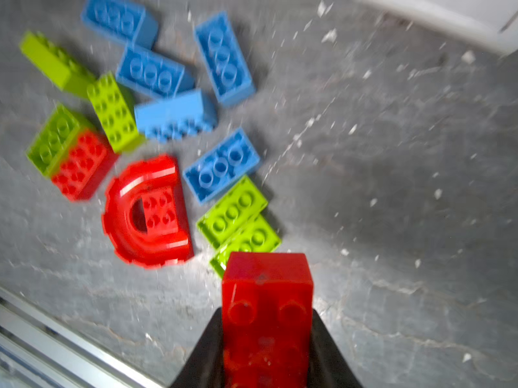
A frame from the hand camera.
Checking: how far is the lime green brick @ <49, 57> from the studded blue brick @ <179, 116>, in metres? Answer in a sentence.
The Euclidean distance from the lime green brick @ <49, 57> to the studded blue brick @ <179, 116> measures 0.146 metres.
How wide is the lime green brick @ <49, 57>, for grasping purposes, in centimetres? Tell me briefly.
The lime green brick @ <49, 57> has a width of 2.8 centimetres.
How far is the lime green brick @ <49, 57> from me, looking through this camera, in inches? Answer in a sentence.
The z-distance from the camera to the lime green brick @ <49, 57> is 8.1 inches.
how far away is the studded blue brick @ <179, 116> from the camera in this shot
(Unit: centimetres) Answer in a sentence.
Seen from the camera, the studded blue brick @ <179, 116> lies at a depth of 18.4 centimetres.
